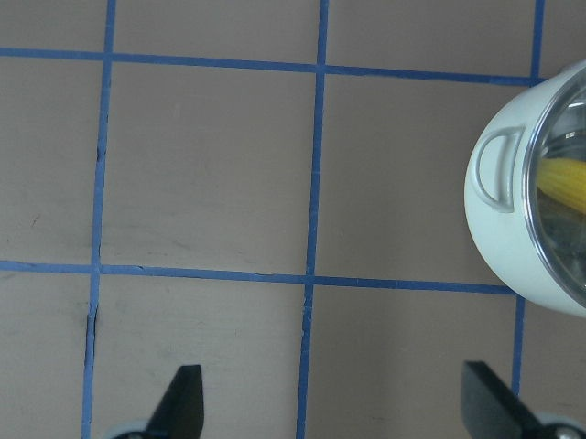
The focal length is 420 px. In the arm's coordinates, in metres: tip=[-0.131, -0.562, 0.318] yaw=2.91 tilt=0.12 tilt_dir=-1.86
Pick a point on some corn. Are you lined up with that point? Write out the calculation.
Corn: at (560, 176)
Where the gripper would land: (305, 276)
Gap right in the image ≈ 0.240 m
Gap up in the image ≈ 0.101 m
Image right, in the arm's axes = (cos(yaw), sin(yaw)) = (cos(2.91), sin(2.91)) = (-0.973, 0.230)
Image up, in the arm's axes = (-sin(yaw), cos(yaw)) = (-0.230, -0.973)
Move = gap right · image right + gap up · image up = 0.240 · (-0.973, 0.230) + 0.101 · (-0.230, -0.973) = (-0.257, -0.043) m
New position = tip + move = (-0.131, -0.562) + (-0.257, -0.043) = (-0.388, -0.605) m
Length of the move = √((-0.257)² + (-0.043)²) = 0.261 m
Lined up (within 0.02 m)? 0.261 ≥ 0.02, so no
